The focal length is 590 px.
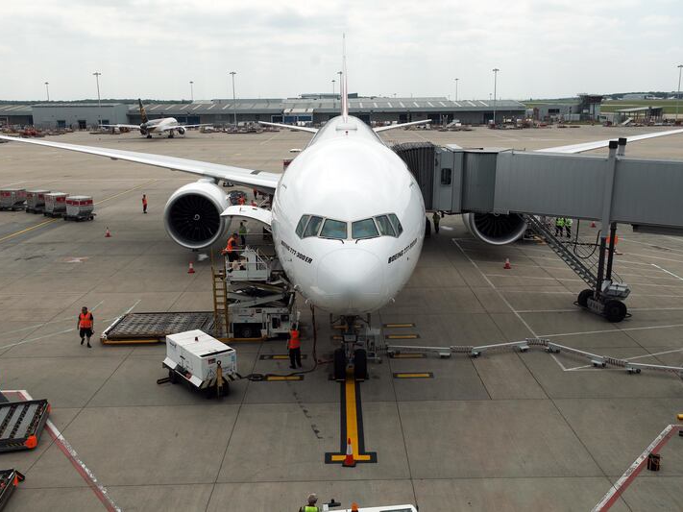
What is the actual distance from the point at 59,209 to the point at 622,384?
32201 mm

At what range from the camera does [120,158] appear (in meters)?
29.8

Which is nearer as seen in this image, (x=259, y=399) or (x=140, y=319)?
(x=259, y=399)

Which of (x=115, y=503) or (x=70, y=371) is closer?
(x=115, y=503)

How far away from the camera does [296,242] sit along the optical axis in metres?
12.1

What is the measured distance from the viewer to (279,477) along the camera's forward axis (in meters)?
10.3

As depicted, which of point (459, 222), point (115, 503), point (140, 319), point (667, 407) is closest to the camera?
point (115, 503)

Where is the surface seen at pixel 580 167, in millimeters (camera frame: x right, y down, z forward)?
(7299, -2697, 18054)

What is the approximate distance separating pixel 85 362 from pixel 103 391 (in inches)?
78.6

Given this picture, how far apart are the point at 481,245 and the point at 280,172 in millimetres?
27519

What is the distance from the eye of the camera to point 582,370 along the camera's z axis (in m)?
14.6

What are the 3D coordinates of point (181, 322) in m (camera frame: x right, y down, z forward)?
(-4.70, 1.94, 17.46)

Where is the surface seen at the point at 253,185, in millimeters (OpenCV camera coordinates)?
(-3712, -2945, 25016)

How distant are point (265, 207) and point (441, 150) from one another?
11.1 m

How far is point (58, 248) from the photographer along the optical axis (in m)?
27.8

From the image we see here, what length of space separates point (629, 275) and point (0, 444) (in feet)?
70.0

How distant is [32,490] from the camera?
1015cm

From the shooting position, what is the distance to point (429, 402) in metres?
13.0

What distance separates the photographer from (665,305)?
19.2 m

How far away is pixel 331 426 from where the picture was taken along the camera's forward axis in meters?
12.0

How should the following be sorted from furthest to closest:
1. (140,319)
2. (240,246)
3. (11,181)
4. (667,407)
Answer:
1. (11,181)
2. (240,246)
3. (140,319)
4. (667,407)

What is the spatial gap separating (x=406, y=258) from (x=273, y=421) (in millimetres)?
4330

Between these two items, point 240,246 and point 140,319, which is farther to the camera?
point 240,246
